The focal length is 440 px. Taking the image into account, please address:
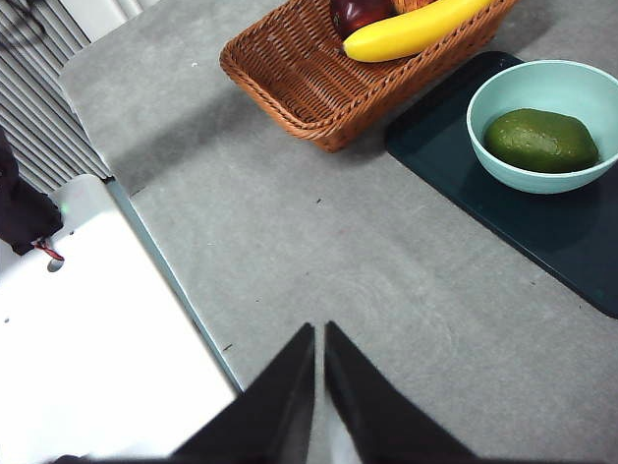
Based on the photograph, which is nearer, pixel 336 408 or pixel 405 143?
pixel 336 408

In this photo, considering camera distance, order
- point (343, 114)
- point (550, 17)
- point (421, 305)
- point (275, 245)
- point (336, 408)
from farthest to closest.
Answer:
point (550, 17) → point (275, 245) → point (343, 114) → point (421, 305) → point (336, 408)

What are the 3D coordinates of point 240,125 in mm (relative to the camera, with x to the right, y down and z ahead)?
(-79, -123, 510)

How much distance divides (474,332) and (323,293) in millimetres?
122

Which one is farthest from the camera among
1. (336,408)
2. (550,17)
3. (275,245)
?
(550,17)

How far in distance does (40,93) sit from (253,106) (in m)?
1.243

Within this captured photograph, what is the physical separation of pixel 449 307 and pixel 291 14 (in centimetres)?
35.9

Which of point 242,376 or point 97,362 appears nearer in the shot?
point 242,376

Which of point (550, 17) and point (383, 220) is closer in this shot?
point (383, 220)

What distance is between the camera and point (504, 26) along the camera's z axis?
0.483 metres

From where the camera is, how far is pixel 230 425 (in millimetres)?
74

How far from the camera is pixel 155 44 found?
2.104 ft

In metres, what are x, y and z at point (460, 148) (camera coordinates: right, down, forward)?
(0.142, -0.078, 0.413)

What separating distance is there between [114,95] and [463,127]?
17.89 inches

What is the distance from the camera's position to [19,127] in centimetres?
145.8

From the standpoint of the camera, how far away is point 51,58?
139.1 cm

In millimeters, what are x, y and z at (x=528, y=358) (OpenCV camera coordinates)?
(155, 89, 312)

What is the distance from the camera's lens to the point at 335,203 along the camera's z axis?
0.421 m

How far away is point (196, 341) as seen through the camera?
1.259ft

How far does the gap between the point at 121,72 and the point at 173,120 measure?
155mm

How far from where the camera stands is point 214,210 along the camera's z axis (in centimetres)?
45.5

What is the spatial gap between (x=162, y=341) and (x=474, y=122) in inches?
12.80

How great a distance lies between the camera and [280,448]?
0.073 metres
